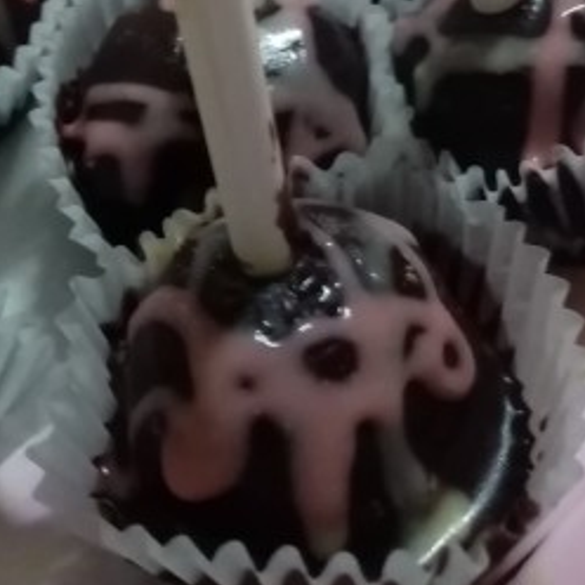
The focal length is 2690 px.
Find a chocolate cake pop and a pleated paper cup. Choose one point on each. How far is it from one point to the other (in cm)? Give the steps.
Chocolate cake pop: pixel (317, 404), depth ~ 24.4 cm
Pleated paper cup: pixel (288, 572), depth ~ 24.2 cm
Difference across the image ~ 1.5 cm
Depth difference = 24.4 - 24.2 = 0.2 cm
Straight-line distance = sqrt(difference across the image**2 + depth difference**2) = sqrt(1.5**2 + 0.2**2) = 1.5 cm
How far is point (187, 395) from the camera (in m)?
0.247
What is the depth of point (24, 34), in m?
0.311
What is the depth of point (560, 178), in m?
0.278
